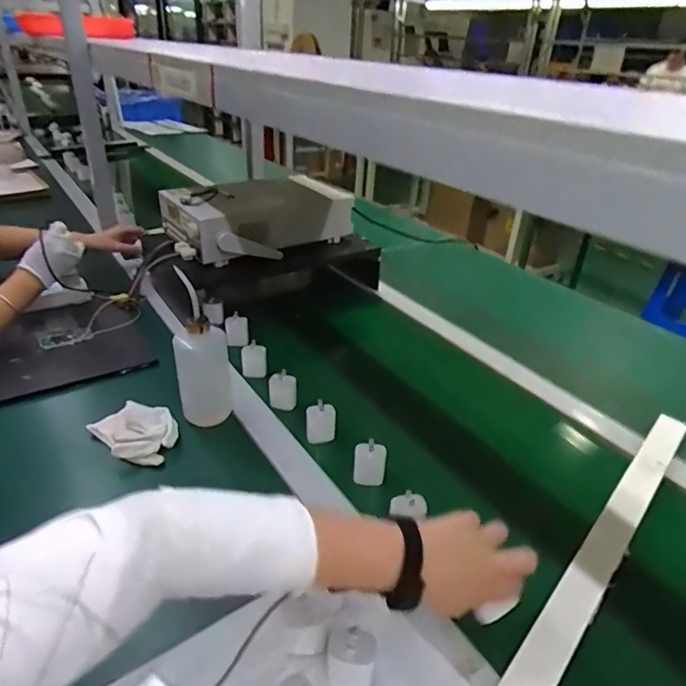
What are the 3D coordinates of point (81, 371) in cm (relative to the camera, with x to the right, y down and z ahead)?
(-43.1, 4.7, 84.8)

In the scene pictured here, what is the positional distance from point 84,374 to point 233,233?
0.35m

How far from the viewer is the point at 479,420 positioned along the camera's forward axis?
1.23 metres

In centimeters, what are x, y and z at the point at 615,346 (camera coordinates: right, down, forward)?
(60.4, 0.7, 114.1)

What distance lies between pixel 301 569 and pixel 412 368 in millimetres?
819

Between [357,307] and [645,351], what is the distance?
0.64 m

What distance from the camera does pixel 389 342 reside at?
113.1 centimetres

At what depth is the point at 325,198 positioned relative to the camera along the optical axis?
1066 millimetres

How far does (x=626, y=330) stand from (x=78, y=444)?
112.1cm

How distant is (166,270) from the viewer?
41.93 inches

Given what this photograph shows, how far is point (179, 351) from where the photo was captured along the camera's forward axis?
0.75 m

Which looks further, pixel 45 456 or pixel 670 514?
pixel 45 456

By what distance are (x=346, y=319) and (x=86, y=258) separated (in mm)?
600

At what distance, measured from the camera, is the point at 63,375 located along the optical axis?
2.779 ft

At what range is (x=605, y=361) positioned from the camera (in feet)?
3.79

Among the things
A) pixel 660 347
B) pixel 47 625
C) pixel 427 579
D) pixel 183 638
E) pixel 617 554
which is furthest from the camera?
pixel 660 347

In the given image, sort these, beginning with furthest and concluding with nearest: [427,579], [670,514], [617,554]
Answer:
[670,514]
[617,554]
[427,579]

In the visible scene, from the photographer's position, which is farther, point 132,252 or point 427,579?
point 132,252

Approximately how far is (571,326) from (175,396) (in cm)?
86.1

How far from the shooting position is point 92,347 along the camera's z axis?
2.978 feet

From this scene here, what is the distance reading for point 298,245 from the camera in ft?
3.54

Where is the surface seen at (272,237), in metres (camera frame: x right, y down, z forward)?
(-0.143, -0.213, 1.045)
